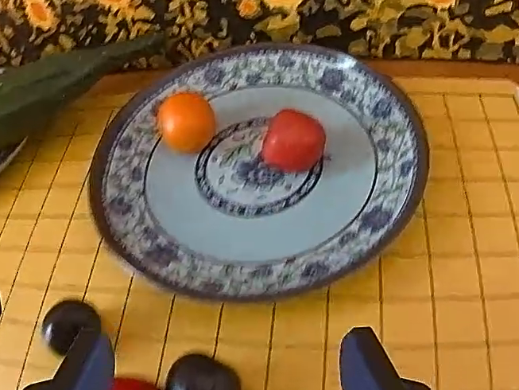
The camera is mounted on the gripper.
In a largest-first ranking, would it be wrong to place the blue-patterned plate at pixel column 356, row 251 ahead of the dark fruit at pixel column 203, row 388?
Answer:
No
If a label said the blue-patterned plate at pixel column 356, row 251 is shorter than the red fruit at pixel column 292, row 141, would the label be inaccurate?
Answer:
Yes
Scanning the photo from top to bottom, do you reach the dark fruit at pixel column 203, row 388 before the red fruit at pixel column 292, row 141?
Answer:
No
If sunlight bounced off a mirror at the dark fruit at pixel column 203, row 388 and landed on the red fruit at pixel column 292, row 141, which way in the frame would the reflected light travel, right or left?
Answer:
Right
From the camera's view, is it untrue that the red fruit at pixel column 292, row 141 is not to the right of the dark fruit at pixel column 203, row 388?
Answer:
Yes
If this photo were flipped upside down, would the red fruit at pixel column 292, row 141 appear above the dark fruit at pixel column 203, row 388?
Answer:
No
